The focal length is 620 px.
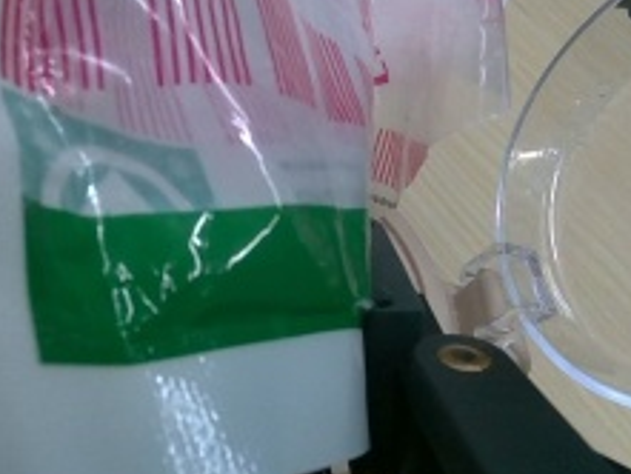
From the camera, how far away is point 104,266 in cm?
6.1

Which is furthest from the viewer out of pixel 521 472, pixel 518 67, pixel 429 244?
pixel 518 67

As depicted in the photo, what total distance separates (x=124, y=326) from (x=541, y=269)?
0.099 m

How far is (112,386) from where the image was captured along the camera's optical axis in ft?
0.198

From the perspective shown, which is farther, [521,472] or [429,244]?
[429,244]

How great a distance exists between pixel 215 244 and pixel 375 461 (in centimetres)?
3.7

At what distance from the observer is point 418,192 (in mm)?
298

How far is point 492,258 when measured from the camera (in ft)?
0.454

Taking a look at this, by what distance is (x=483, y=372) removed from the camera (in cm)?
7.2

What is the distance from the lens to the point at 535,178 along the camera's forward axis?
5.45 inches

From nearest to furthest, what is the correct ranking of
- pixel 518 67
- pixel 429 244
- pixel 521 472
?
pixel 521 472 < pixel 429 244 < pixel 518 67

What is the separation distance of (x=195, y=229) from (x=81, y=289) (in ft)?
0.044

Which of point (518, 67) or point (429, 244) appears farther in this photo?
point (518, 67)

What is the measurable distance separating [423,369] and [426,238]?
213 mm

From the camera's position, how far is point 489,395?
68 millimetres

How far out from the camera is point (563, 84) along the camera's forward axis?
0.134 meters

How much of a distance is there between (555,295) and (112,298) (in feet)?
0.322

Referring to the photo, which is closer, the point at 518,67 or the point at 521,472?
the point at 521,472

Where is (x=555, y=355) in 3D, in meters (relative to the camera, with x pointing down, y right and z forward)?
(0.022, 0.043, 0.118)

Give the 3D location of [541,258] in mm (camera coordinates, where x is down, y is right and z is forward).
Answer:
(4, 47, 136)

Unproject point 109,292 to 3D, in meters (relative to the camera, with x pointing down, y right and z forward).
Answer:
(0.006, -0.021, 0.061)

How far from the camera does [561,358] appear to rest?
0.382 ft
